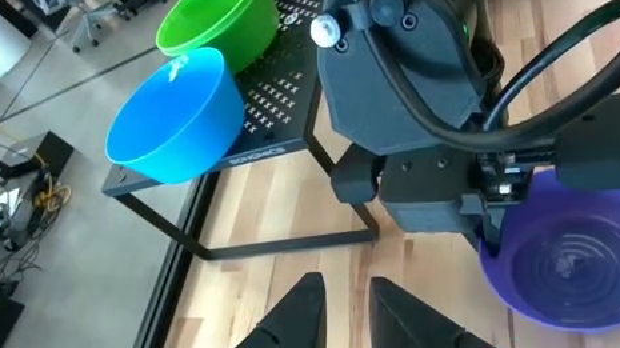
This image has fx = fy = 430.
gripper advance to level with the bowl at pixel (587,260)	0.180 m
